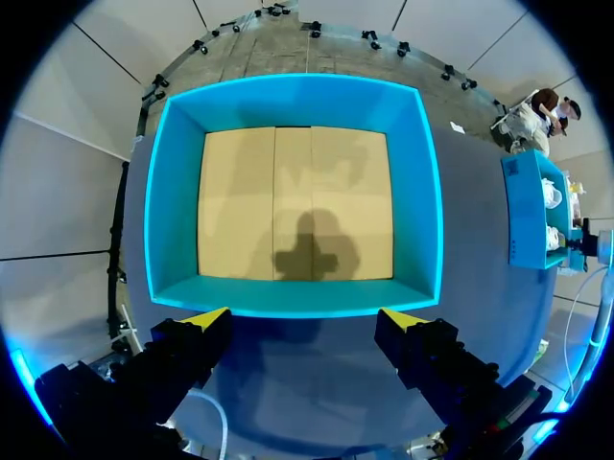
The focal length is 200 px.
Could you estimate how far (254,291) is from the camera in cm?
27.1

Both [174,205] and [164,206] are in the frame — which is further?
[174,205]

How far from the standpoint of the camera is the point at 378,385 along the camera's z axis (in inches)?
13.56

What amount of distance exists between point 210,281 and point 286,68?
152.0 cm

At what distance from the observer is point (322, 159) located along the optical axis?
0.34 meters

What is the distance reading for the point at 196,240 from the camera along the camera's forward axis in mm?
338

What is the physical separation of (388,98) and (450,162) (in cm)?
23.4

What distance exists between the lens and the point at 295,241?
34.0 cm

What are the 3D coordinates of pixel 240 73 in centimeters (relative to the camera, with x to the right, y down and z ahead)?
(-48.5, -120.7, 109.9)

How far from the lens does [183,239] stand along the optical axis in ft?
0.96

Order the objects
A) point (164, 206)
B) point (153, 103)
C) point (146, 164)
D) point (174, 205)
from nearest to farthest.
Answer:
point (164, 206), point (174, 205), point (146, 164), point (153, 103)

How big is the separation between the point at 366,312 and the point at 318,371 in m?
0.24

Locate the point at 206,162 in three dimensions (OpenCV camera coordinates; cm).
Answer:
(-18.8, -13.8, 33.7)

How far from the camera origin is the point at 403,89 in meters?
0.20

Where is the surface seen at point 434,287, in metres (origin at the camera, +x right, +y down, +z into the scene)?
(0.159, 0.064, 0.208)

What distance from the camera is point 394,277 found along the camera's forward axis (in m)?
0.34

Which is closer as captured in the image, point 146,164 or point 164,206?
point 164,206

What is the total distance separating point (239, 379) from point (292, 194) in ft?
1.33

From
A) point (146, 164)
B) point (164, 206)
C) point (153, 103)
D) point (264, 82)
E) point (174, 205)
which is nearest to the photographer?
point (264, 82)

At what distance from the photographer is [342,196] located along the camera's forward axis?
33.9 cm

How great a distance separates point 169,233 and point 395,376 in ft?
1.74

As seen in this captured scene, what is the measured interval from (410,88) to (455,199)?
10.32 inches

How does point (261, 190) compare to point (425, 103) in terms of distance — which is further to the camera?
point (425, 103)
